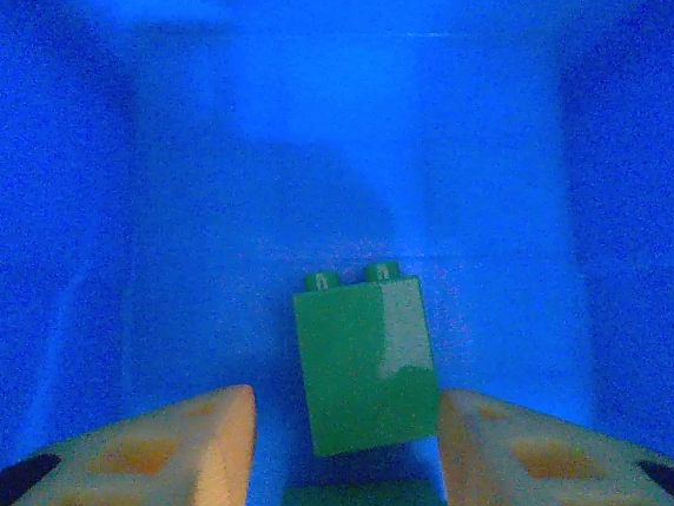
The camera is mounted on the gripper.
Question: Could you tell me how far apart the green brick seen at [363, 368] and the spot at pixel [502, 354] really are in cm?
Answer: 4

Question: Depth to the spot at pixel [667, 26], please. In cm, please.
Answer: 10

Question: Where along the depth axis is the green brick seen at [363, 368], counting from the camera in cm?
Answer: 11

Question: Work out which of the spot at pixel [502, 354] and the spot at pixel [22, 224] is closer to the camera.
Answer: spot at pixel [22, 224]

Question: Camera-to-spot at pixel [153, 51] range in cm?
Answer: 13

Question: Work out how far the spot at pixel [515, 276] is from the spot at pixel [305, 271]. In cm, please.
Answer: 6

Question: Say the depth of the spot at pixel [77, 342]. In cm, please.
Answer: 10

